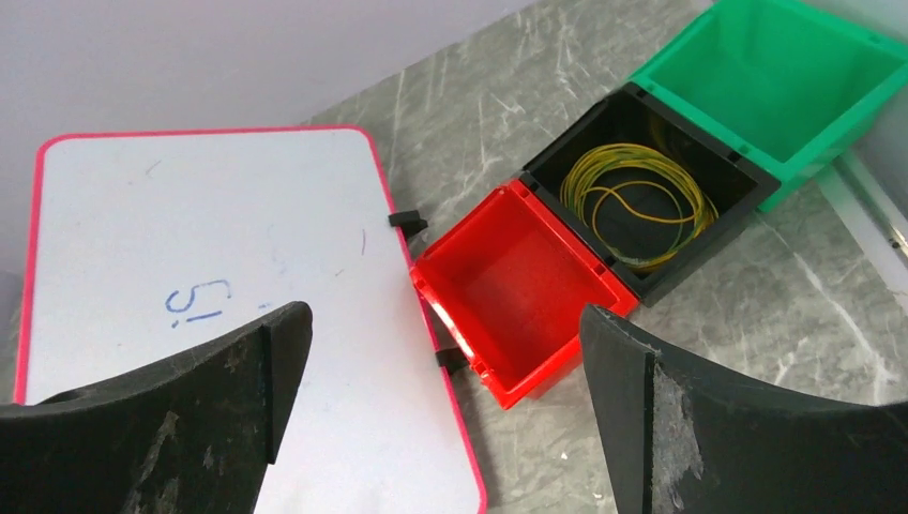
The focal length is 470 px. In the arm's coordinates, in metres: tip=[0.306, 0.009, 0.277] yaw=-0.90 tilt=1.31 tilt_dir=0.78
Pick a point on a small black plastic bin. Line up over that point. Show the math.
Small black plastic bin: pixel (629, 118)
Spot straight below the gripper: (583, 403)
Offset right in the picture: about 0.071 m
Offset up in the picture: about 0.226 m
Picture right, in the arm's axes = (cos(yaw), sin(yaw)) = (cos(-0.90), sin(-0.90)) = (0.622, -0.783)
Picture up, in the arm's axes = (-sin(yaw), cos(yaw)) = (0.783, 0.622)
Move = offset right * picture right + offset up * picture up = 0.071 * (0.622, -0.783) + 0.226 * (0.783, 0.622) = (0.221, 0.085) m
Goal = tip + move = (0.306, 0.009) + (0.221, 0.085) = (0.527, 0.094) m
Distance to move = sqrt(0.221^2 + 0.085^2) = 0.237 m
Already lined up (within 0.02 m)? 0.237 >= 0.02, so no
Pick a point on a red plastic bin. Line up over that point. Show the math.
Red plastic bin: pixel (509, 275)
Spot straight below the gripper: (583, 403)
Offset right in the picture: about -0.057 m
Offset up in the picture: about 0.118 m
Picture right, in the arm's axes = (cos(yaw), sin(yaw)) = (cos(-0.90), sin(-0.90)) = (0.622, -0.783)
Picture up, in the arm's axes = (-sin(yaw), cos(yaw)) = (0.783, 0.622)
Move = offset right * picture right + offset up * picture up = -0.057 * (0.622, -0.783) + 0.118 * (0.783, 0.622) = (0.057, 0.118) m
Goal = tip + move = (0.306, 0.009) + (0.057, 0.118) = (0.363, 0.127) m
Distance to move = sqrt(0.057^2 + 0.118^2) = 0.131 m
Already lined up (within 0.02 m)? 0.131 >= 0.02, so no
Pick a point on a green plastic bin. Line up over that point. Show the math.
Green plastic bin: pixel (776, 74)
Spot straight below the gripper: (583, 403)
Offset right in the picture: about 0.196 m
Offset up in the picture: about 0.262 m
Picture right, in the arm's axes = (cos(yaw), sin(yaw)) = (cos(-0.90), sin(-0.90)) = (0.622, -0.783)
Picture up, in the arm's axes = (-sin(yaw), cos(yaw)) = (0.783, 0.622)
Move = offset right * picture right + offset up * picture up = 0.196 * (0.622, -0.783) + 0.262 * (0.783, 0.622) = (0.327, 0.009) m
Goal = tip + move = (0.306, 0.009) + (0.327, 0.009) = (0.633, 0.018) m
Distance to move = sqrt(0.327^2 + 0.009^2) = 0.327 m
Already lined up (within 0.02 m)? 0.327 >= 0.02, so no
